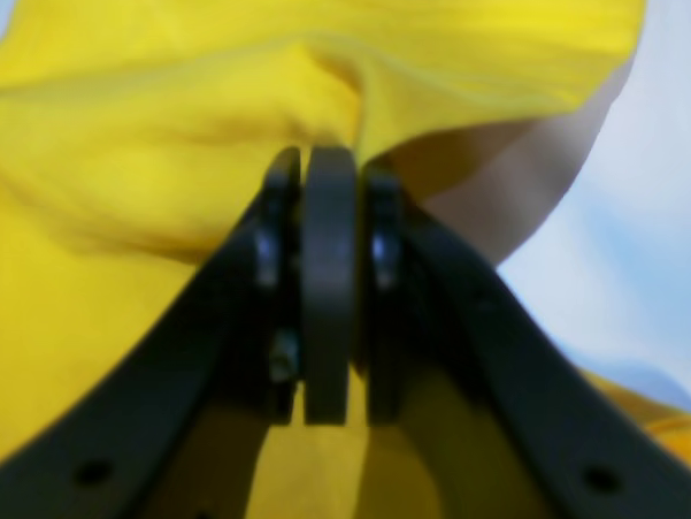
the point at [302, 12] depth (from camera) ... 20cm
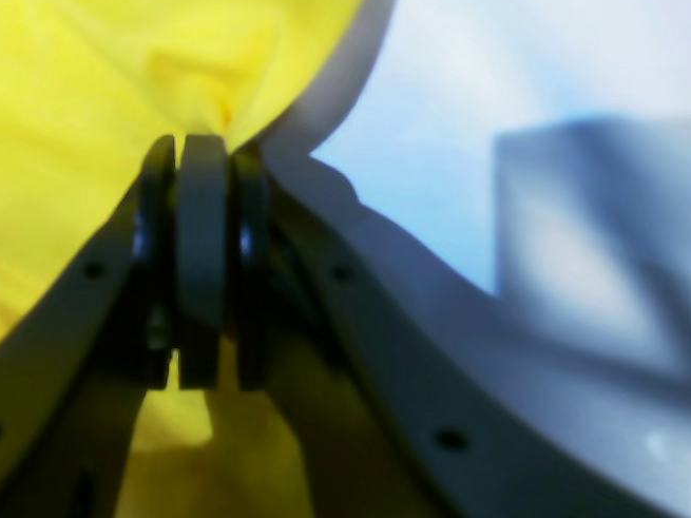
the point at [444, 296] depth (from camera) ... 12cm
